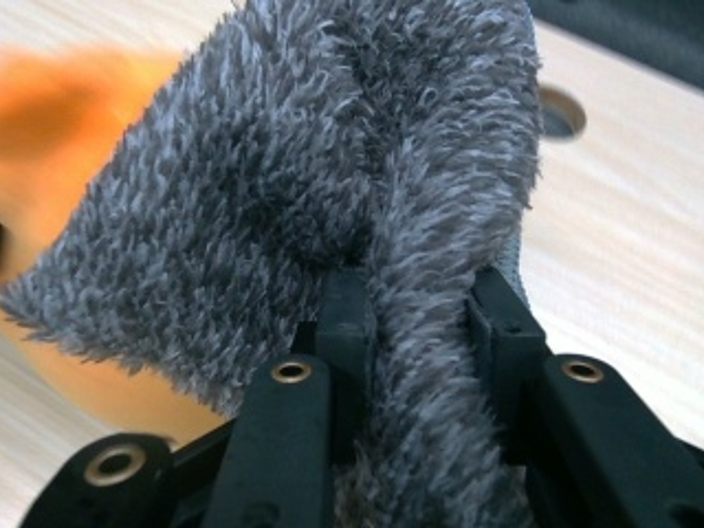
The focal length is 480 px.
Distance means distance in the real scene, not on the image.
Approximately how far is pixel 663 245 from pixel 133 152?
0.283 m

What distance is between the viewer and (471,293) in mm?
87

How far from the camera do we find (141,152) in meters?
0.091

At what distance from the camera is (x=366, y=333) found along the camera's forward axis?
7.9 centimetres

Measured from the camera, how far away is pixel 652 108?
0.318m

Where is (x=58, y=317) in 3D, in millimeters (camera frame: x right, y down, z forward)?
(-59, 11, 97)

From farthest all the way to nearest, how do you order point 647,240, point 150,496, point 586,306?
point 647,240 → point 586,306 → point 150,496

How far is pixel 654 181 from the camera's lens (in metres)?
0.289

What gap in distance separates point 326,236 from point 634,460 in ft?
0.218

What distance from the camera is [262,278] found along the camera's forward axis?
10.3 centimetres

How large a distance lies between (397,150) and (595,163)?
24.4 centimetres

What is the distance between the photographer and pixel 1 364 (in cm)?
21.7

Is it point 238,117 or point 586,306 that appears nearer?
point 238,117

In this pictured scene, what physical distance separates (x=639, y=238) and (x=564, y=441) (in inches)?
10.01

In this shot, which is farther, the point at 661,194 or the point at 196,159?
the point at 661,194

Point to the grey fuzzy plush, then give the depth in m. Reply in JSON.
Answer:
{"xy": [344, 166], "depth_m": 0.095}

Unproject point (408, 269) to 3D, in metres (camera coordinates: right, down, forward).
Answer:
(0.011, 0.001, 0.089)

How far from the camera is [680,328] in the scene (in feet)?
0.802
